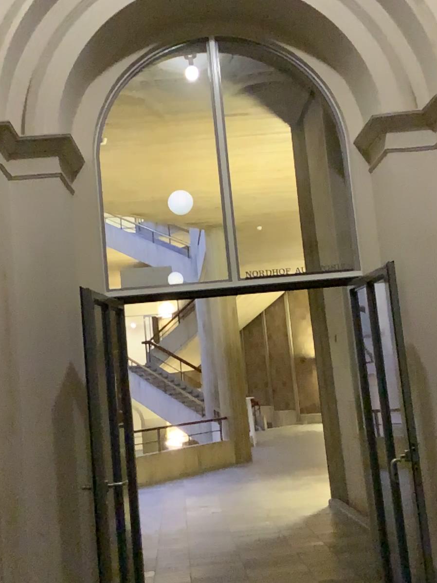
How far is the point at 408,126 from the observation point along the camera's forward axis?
15.8 ft

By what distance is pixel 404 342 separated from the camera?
4.77m

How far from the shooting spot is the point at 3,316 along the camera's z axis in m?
4.50

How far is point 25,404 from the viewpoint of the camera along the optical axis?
4452 millimetres

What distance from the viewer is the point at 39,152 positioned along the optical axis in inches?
189

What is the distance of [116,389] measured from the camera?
475 centimetres

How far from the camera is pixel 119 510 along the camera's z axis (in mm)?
4581

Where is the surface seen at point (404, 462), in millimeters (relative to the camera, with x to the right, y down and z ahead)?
(1085, 997, 4549)

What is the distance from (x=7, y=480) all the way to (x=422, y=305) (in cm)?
267

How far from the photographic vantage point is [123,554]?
14.9 ft

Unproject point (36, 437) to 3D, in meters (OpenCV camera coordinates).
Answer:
(-1.04, 0.83, 4.46)

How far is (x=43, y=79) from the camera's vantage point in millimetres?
4688

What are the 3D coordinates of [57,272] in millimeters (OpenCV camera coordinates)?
(-1010, -117, 4884)
